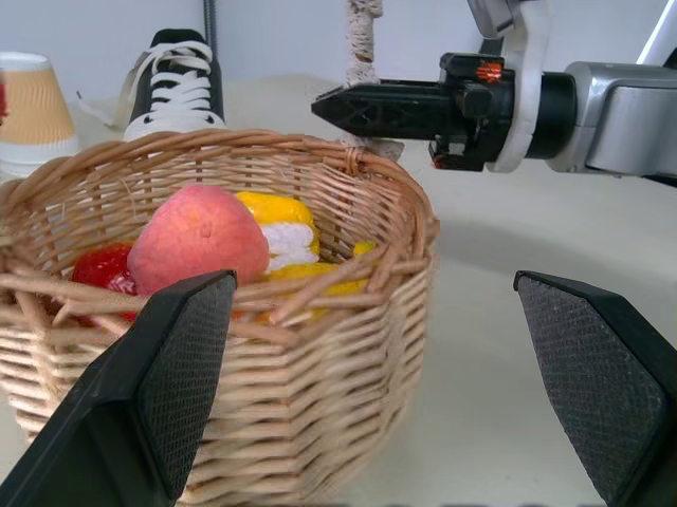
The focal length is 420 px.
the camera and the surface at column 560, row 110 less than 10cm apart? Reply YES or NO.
NO
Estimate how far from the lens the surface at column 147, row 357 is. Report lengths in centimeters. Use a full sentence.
Seen from the camera, the surface at column 147, row 357 lies at a depth of 6.3cm.
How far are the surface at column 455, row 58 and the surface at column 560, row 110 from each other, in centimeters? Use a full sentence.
The direct distance between the surface at column 455, row 58 and the surface at column 560, row 110 works out to 6.0cm.
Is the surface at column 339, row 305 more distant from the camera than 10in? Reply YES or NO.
NO
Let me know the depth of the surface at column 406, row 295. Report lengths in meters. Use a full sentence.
The surface at column 406, row 295 is at a depth of 0.152m.
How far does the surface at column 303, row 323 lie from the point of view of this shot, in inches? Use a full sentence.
The camera is separated from the surface at column 303, row 323 by 4.8in.
